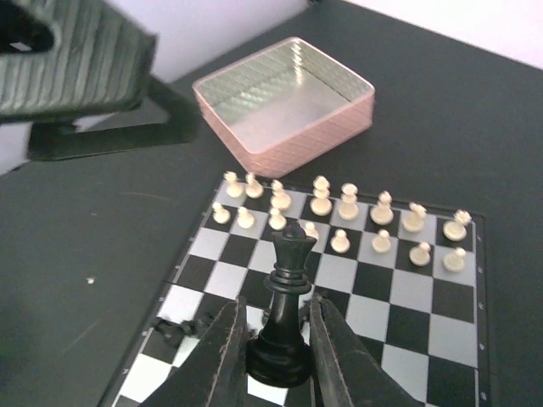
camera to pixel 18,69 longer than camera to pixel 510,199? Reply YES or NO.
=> NO
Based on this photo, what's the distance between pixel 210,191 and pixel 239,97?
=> ~0.185 m
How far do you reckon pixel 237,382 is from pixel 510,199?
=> It comes to 0.356 m.
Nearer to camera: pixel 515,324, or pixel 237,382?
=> Closer: pixel 237,382
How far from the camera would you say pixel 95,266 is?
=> Depth: 0.352 m.
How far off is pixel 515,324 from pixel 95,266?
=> About 0.393 m.
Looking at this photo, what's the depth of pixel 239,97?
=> Pixel 239,97 sits about 0.488 m away.
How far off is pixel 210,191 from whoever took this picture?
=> Roughly 0.371 m.
